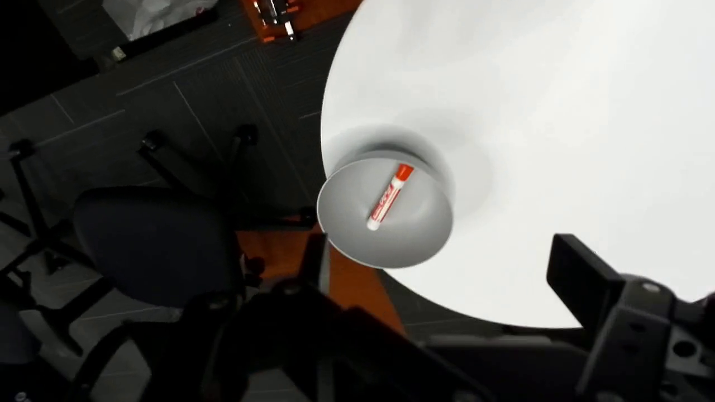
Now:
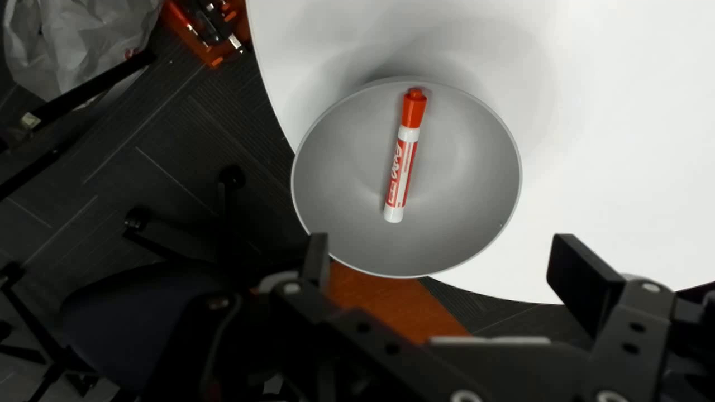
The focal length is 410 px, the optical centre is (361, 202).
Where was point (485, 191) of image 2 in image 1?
[431, 230]
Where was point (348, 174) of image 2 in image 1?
[353, 192]
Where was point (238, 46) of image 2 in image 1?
[290, 33]
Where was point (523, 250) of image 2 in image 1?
[446, 271]
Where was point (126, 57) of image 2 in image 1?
[196, 12]
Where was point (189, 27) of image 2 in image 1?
[255, 4]
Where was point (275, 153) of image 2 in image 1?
[290, 128]
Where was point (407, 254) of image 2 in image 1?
[372, 252]
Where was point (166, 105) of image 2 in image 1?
[212, 57]
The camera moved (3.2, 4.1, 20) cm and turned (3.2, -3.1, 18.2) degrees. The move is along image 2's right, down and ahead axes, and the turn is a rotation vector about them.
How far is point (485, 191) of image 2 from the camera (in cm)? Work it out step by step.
Match in image 1: (431, 230)
Lens distortion: small
Corrected for the turn = (431, 230) rotated by (-3.2, 3.1, -18.2) degrees = (463, 226)
Disparity in y = 226 - 191 = 35 px
Pixels from centre = 226 - 202 = 24 px
Depth = (focal length * move down - pixels from centre * move ahead) / disparity = (410 * 4.1 - 24 * 20) / 35 = (1681 - 480) / 35 = 1201 / 35 = 34.3 cm
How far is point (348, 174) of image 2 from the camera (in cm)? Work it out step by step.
Match in image 1: (353, 192)
Lens distortion: small
Corrected for the turn = (353, 192) rotated by (-3.2, 3.1, -18.2) degrees = (376, 214)
Disparity in y = 214 - 174 = 40 px
Pixels from centre = 214 - 202 = 12 px
Depth = (focal length * move down - pixels from centre * move ahead) / disparity = (410 * 4.1 - 12 * 20) / 40 = (1681 - 240) / 40 = 1441 / 40 = 36.0 cm
